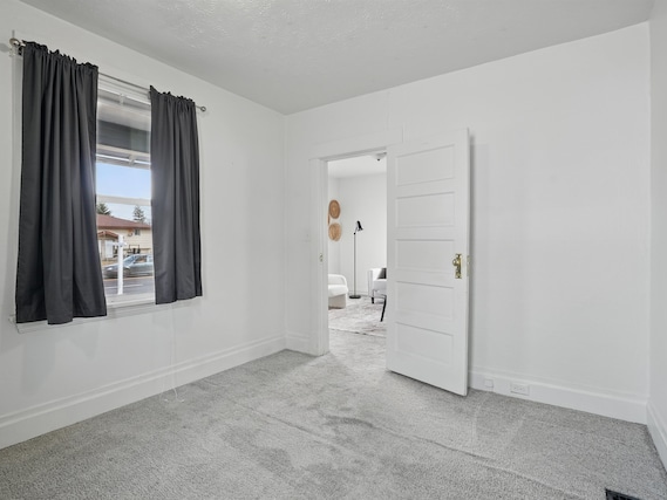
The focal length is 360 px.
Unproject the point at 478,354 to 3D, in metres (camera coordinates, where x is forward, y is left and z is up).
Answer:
(2.85, -1.14, -0.82)

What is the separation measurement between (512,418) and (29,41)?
3737 mm

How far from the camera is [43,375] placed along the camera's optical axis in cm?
213

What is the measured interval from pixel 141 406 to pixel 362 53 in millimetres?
2984

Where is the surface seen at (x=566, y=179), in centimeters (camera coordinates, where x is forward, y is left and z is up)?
(251, -161, 49)

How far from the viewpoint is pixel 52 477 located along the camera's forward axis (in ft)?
5.69

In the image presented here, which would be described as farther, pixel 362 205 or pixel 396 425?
pixel 362 205

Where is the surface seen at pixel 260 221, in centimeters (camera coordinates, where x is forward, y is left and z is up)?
(363, 74, 29)

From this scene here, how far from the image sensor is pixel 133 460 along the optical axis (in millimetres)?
1869

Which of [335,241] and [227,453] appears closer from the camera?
[227,453]

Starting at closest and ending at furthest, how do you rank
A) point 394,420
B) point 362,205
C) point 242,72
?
point 394,420
point 242,72
point 362,205

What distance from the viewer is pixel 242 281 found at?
11.2 ft

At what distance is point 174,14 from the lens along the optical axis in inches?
84.4

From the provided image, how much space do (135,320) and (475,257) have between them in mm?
2624

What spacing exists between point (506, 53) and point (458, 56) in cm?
34

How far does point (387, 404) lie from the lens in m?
2.54

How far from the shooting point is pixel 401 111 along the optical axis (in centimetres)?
318

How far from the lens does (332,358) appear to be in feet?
11.6

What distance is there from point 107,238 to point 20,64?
1.11 m

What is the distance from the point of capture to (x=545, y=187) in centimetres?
258

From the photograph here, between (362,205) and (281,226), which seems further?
(362,205)

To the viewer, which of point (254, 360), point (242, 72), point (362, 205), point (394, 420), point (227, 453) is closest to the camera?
point (227, 453)

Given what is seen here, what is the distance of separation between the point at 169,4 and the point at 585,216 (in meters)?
2.94
